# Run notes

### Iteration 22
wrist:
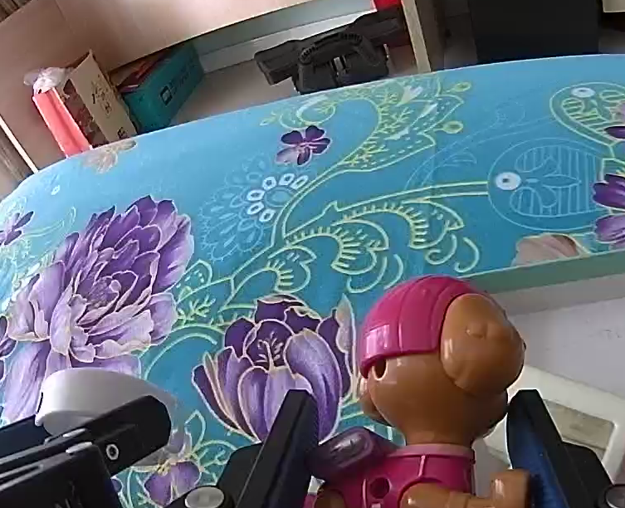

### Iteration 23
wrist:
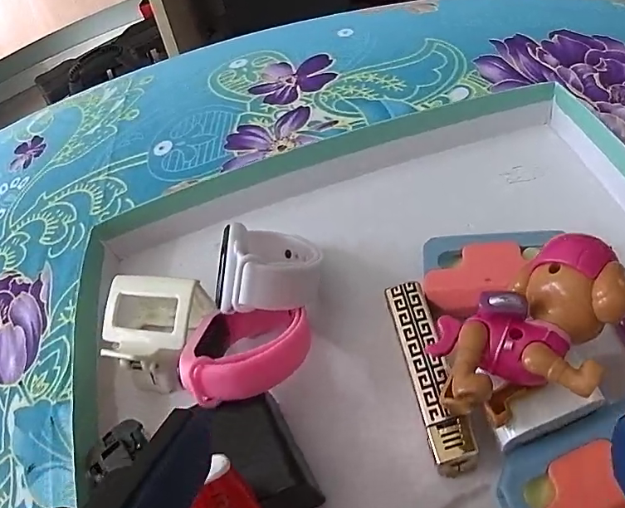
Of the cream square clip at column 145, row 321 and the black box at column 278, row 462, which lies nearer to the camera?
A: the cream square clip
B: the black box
B

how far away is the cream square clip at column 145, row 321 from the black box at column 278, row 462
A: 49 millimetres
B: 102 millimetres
B

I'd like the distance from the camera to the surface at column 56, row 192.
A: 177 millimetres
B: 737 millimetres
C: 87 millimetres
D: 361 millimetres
D

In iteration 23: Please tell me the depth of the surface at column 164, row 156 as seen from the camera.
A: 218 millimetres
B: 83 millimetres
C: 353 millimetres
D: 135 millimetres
C

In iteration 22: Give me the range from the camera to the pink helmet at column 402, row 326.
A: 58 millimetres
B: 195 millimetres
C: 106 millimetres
C

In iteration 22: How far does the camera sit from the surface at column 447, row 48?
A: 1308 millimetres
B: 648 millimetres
A

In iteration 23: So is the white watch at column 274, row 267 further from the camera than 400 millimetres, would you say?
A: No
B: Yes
A

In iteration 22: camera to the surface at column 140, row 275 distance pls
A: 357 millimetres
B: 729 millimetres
A

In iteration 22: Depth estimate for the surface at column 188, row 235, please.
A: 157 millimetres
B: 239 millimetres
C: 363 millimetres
C

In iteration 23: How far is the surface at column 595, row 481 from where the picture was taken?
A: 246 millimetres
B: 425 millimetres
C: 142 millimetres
C

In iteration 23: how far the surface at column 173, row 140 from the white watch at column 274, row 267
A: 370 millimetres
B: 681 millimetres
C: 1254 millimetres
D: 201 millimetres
D

